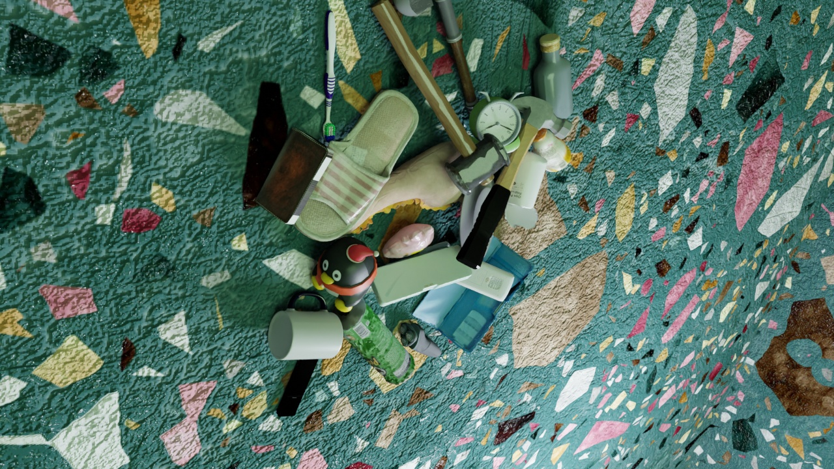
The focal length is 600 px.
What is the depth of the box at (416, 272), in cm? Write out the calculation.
Edge pixels: (376, 298), (468, 267)
True size across the line of sight ≈ 17.7 cm
Size in the image = √((468 − 376)² + (298 − 267)²) = 97 px
Depth = focal length × true size / size in the image = 600 × 17.7 / 97 = 109.5 cm
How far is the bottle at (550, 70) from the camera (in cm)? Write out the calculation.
Edge pixels: (555, 33), (557, 117)
True size across the line of sight ≈ 15.3 cm
Size in the image = √((557 − 555)² + (117 − 33)²) = 84 px
Depth = focal length × true size / size in the image = 600 × 15.3 / 84 = 109.3 cm
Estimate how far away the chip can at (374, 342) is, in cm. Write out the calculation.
Edge pixels: (333, 310), (401, 382)
True size across the line of sight ≈ 18.3 cm
Size in the image = √((401 − 333)² + (382 − 310)²) = 99 px
Depth = focal length × true size / size in the image = 600 × 18.3 / 99 = 110.9 cm
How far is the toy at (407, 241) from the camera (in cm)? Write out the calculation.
Edge pixels: (381, 252), (434, 230)
True size across the line of sight ≈ 10.1 cm
Size in the image = √((434 − 381)² + (252 − 230)²) = 57 px
Depth = focal length × true size / size in the image = 600 × 10.1 / 57 = 106.3 cm
